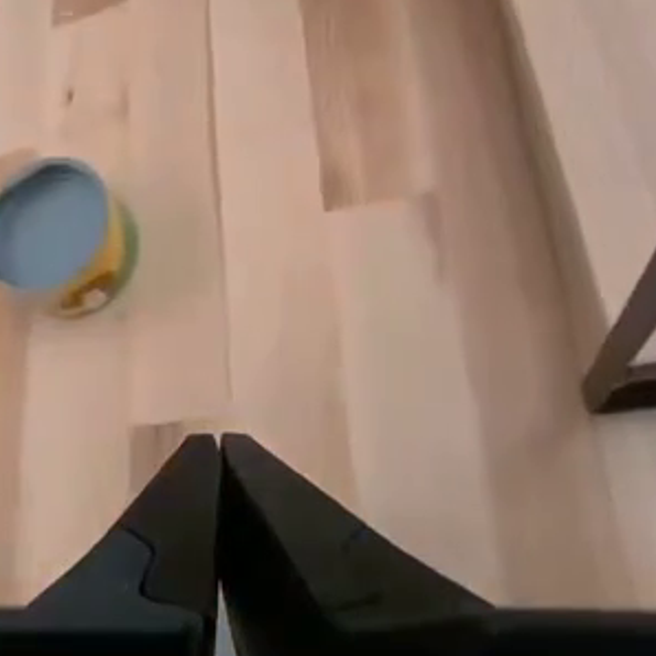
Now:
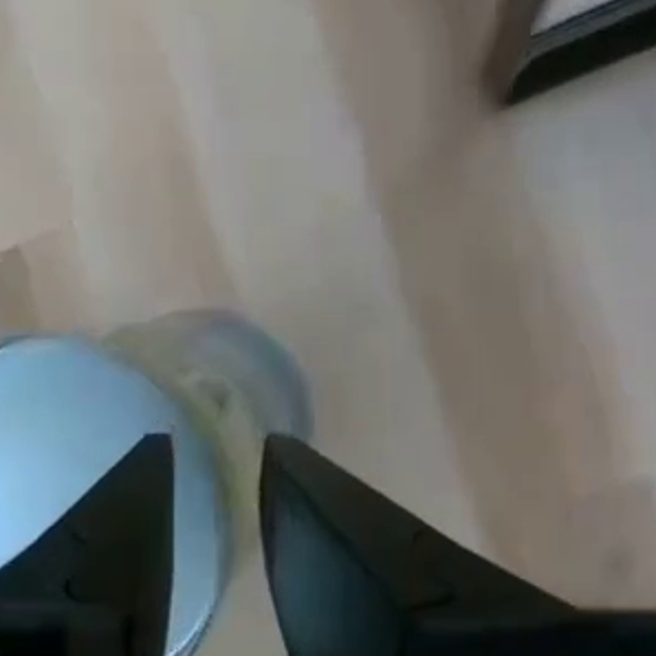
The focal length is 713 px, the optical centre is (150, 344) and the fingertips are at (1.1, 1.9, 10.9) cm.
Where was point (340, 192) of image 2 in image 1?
[456, 443]
